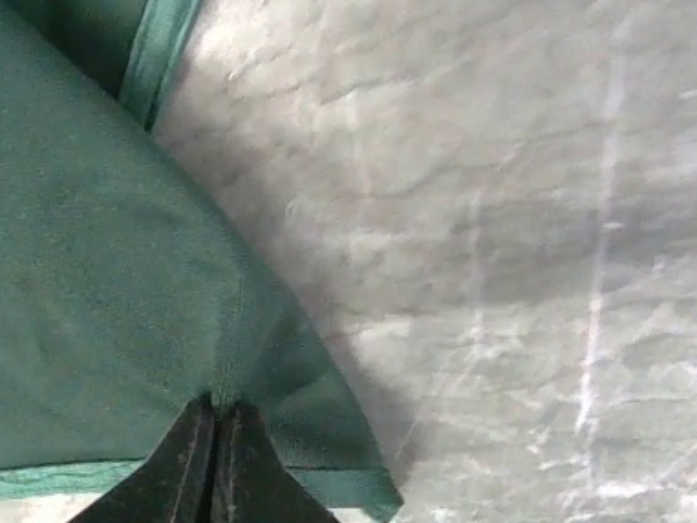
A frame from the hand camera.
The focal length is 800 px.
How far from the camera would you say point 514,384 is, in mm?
About 173 millimetres
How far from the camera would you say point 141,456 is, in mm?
About 178 millimetres
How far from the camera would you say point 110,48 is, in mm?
About 131 millimetres
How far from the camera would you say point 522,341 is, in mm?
About 167 millimetres
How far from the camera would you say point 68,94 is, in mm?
About 129 millimetres
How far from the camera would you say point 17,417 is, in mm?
About 174 millimetres
